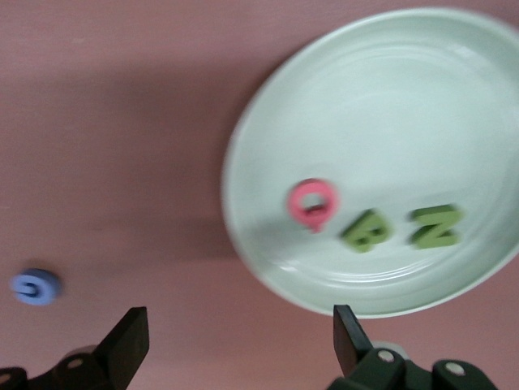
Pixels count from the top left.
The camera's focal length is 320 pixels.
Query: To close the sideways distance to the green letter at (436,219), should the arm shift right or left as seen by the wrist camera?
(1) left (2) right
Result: (2)
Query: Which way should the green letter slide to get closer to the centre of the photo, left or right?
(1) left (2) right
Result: (1)
